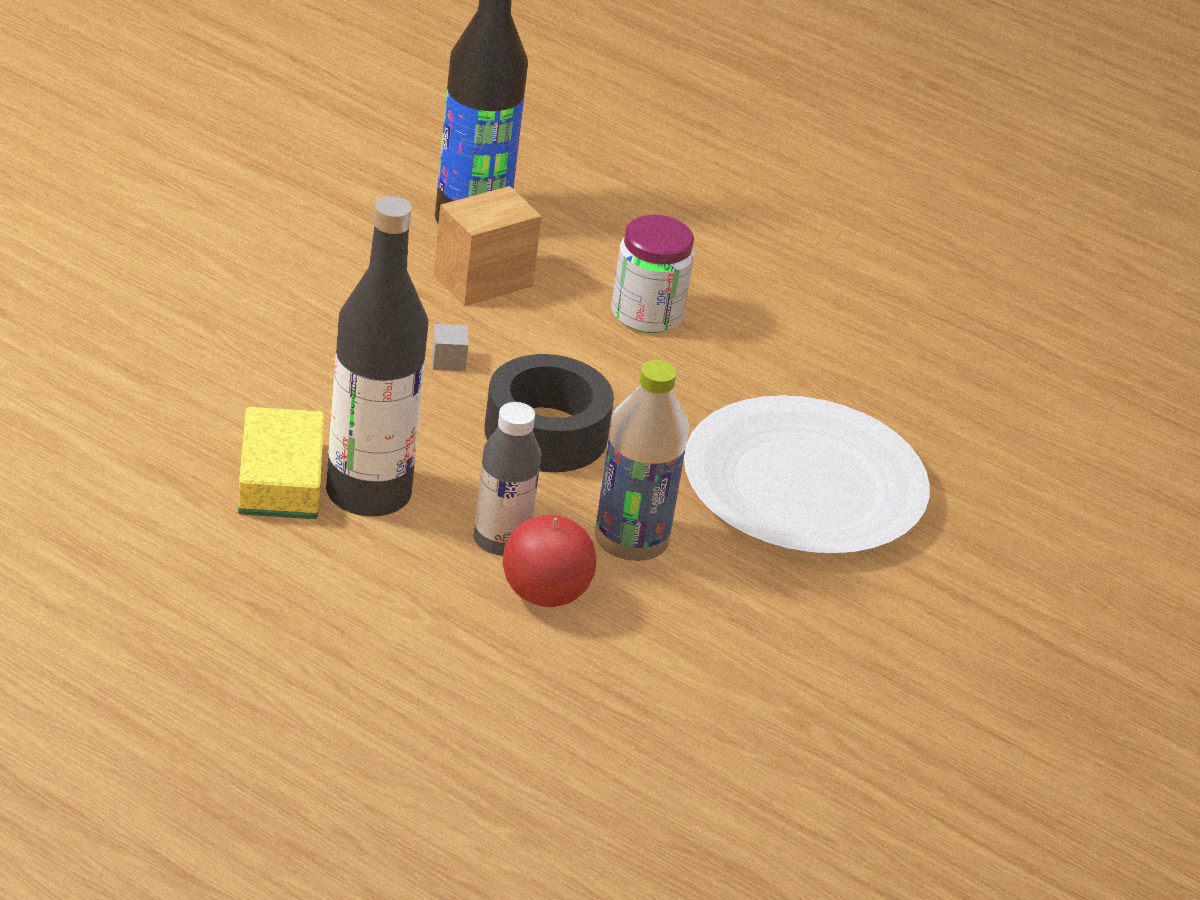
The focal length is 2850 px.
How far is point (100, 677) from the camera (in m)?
2.30
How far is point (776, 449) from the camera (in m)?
2.63
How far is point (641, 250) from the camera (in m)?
2.70
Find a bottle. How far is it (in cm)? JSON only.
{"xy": [507, 478], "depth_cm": 242.3}
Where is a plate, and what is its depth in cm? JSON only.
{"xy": [806, 474], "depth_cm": 260.8}
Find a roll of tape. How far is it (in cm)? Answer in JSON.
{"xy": [560, 393], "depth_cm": 263.5}
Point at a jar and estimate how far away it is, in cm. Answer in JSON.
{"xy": [653, 274], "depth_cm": 270.9}
